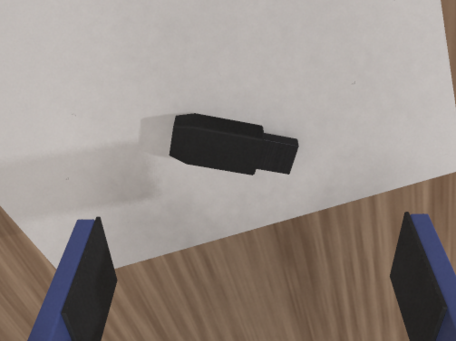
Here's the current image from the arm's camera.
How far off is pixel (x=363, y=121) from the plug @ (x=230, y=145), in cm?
4.5 cm
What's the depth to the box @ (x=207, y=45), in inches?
5.7 in
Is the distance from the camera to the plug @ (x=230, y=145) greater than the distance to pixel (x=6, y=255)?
nope
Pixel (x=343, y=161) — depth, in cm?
16.7 cm
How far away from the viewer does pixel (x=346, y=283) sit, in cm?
26.4 cm
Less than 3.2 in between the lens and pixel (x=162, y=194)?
nope
